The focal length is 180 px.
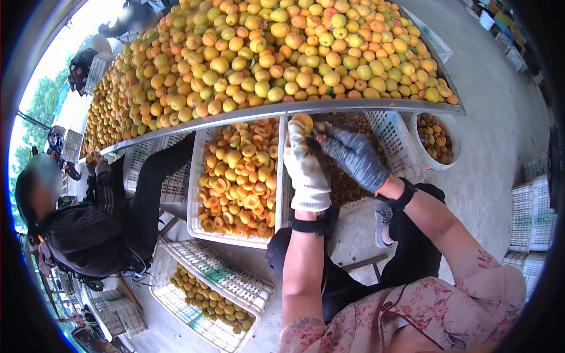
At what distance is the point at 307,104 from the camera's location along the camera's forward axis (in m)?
0.39

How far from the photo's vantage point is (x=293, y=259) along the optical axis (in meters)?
0.29

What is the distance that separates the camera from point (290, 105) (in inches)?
15.63

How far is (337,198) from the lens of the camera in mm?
711

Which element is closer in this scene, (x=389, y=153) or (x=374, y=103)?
(x=374, y=103)

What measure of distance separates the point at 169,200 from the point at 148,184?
0.31 m

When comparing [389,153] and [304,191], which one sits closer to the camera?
[304,191]

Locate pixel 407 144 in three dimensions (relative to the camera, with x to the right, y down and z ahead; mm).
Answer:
(413, -81, 513)

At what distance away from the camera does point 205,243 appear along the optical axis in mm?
809

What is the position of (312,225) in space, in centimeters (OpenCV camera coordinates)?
(4.2, 9.5, 28.2)

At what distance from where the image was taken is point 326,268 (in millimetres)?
342

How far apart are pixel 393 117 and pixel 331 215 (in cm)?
45.0

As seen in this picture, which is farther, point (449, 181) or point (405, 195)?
point (449, 181)

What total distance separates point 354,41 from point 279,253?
54.2 cm

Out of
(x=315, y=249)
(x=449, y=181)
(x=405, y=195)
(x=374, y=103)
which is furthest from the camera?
(x=449, y=181)

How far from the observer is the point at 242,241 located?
0.53m

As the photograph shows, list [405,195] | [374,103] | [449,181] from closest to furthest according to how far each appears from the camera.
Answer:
1. [405,195]
2. [374,103]
3. [449,181]

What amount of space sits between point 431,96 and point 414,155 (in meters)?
0.22

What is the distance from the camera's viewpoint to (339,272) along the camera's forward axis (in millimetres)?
397

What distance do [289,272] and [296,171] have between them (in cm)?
18.3

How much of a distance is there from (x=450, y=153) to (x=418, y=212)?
491 millimetres

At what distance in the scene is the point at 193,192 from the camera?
600 mm

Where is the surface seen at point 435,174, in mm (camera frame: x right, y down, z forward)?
(728, 32, 660)
